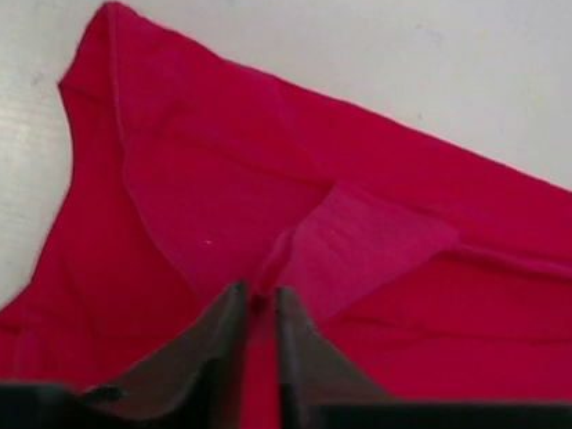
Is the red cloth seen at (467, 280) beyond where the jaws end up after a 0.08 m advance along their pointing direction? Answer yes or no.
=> Yes
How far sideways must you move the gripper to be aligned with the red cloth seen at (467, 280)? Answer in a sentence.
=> In the left-right direction, the red cloth seen at (467, 280) is displaced from the claw by 15.1 cm to the right.
